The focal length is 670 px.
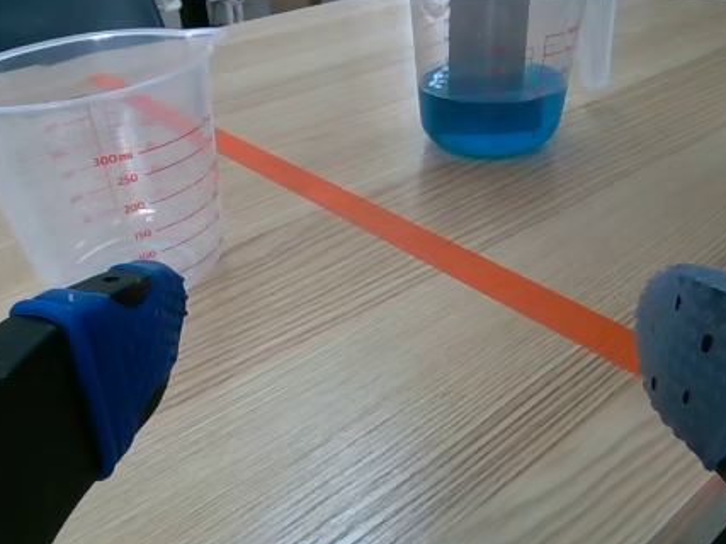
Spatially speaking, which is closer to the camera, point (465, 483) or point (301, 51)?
point (465, 483)

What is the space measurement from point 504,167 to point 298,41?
325 millimetres

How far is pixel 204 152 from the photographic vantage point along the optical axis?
243mm

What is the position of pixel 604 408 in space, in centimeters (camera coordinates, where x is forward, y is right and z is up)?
(19.7, 7.1, -4.1)

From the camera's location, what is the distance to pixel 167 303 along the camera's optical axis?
114 mm

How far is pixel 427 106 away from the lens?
361 mm

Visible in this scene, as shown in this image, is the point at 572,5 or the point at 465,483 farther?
the point at 572,5

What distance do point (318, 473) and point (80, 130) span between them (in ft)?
0.407

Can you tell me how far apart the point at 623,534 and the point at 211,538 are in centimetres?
10.1

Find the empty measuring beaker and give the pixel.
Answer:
[55, 172]

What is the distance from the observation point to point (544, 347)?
0.732ft

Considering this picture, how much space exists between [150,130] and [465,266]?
0.129m

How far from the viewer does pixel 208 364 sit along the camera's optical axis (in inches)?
8.79

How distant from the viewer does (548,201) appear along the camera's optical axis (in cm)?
31.6

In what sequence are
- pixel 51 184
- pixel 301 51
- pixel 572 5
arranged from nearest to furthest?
pixel 51 184, pixel 572 5, pixel 301 51

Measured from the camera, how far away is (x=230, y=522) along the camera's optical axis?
168 mm

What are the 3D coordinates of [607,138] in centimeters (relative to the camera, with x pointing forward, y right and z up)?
(37.8, 13.6, 7.4)

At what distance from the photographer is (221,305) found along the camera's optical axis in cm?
25.4
